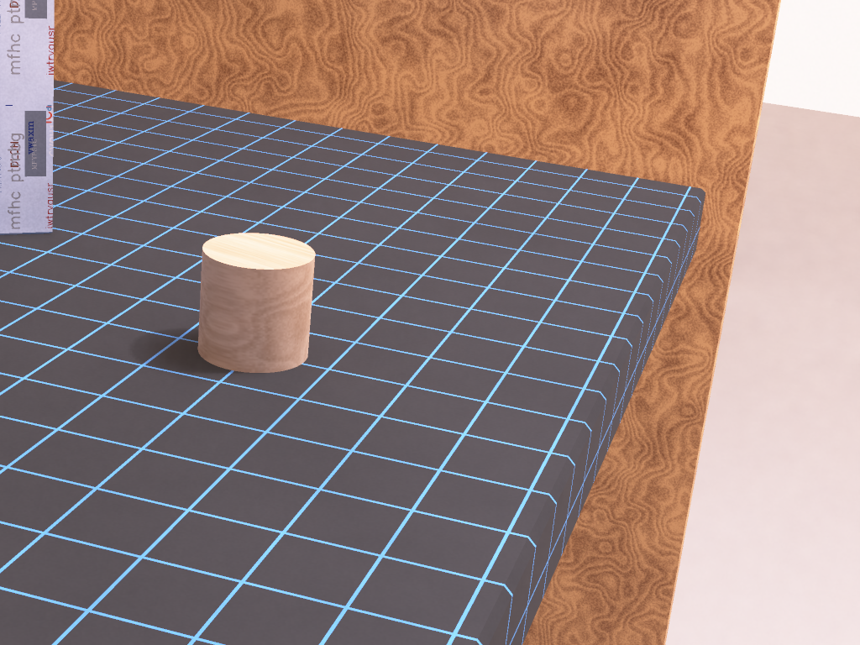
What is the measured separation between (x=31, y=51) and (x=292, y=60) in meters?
0.352

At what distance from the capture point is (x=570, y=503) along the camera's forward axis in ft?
1.249

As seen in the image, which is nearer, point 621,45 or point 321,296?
point 321,296

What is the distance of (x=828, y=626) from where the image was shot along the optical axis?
5.778 ft

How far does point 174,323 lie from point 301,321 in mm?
46

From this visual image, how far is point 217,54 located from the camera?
2.707 feet

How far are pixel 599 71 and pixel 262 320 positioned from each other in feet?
1.356

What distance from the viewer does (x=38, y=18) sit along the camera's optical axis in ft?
1.535

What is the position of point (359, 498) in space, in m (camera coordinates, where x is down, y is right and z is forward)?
(0.041, -0.016, 0.342)

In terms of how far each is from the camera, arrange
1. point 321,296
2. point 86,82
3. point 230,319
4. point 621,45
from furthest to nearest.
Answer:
point 86,82
point 621,45
point 321,296
point 230,319

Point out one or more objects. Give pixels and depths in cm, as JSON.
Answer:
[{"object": "cylinder", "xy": [255, 302], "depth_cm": 39.6}]

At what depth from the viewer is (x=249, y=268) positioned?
393 millimetres

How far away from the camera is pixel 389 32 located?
2.602 feet

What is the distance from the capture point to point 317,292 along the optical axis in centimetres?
46.7

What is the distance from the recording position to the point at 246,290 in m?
0.395

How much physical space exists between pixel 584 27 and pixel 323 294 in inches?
13.68

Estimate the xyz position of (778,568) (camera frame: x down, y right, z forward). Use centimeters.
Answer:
(31.1, 44.2, 188.3)

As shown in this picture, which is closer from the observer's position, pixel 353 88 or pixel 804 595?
pixel 353 88
